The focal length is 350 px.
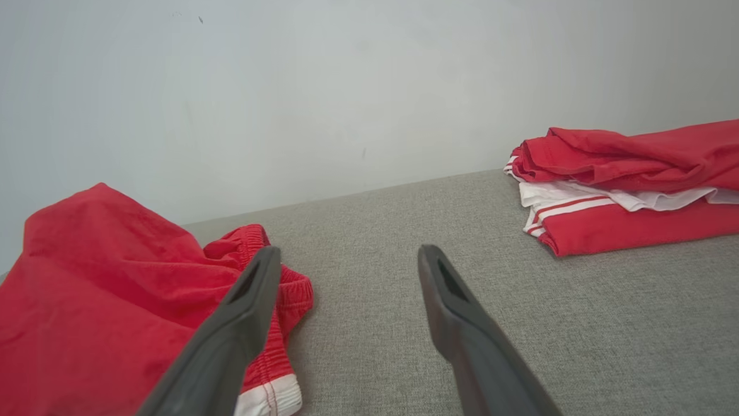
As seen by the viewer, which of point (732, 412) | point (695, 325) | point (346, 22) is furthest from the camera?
point (346, 22)

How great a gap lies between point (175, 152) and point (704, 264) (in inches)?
25.90

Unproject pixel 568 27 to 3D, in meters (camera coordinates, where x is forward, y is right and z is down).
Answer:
(0.451, 0.255, -0.232)

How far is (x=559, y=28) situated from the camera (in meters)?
0.45

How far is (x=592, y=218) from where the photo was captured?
236mm

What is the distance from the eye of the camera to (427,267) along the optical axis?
0.320 feet

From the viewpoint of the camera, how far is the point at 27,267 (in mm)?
180

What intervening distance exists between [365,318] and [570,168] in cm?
18.9

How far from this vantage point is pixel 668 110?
481mm

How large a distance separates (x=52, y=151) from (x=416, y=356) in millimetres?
744

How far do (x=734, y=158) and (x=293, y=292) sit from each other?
1.010 ft

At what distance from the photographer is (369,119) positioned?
0.53m

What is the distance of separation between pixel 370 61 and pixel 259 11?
0.541 feet

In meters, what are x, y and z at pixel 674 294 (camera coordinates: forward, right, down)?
(0.192, 0.171, 0.049)

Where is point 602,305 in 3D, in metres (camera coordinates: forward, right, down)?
(0.195, 0.131, 0.055)

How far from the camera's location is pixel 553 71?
476 mm

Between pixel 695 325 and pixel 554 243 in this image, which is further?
pixel 554 243

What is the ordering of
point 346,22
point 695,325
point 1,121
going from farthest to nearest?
point 1,121
point 346,22
point 695,325

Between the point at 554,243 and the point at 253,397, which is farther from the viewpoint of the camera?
the point at 554,243

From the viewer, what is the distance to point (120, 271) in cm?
18.7

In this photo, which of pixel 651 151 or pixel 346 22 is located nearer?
pixel 651 151

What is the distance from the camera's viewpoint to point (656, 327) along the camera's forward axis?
17.7cm

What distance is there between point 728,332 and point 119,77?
72.2 centimetres
